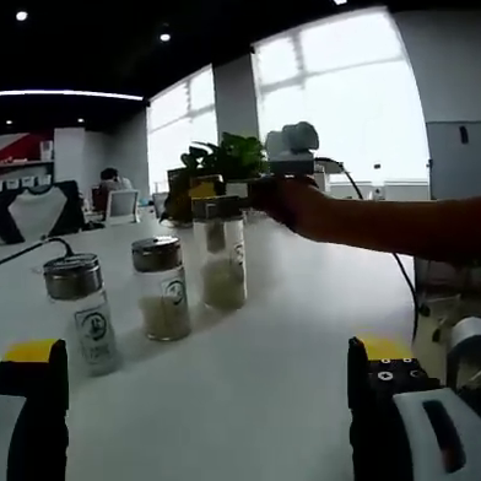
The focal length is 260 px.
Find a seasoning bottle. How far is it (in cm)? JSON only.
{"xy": [158, 266], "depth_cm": 20.7}
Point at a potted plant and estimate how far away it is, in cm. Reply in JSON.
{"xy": [238, 160], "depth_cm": 92.8}
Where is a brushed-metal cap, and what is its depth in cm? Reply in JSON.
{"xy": [74, 276], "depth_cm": 15.2}
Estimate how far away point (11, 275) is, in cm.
41.8
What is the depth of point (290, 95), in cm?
234.1
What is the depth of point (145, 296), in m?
0.211
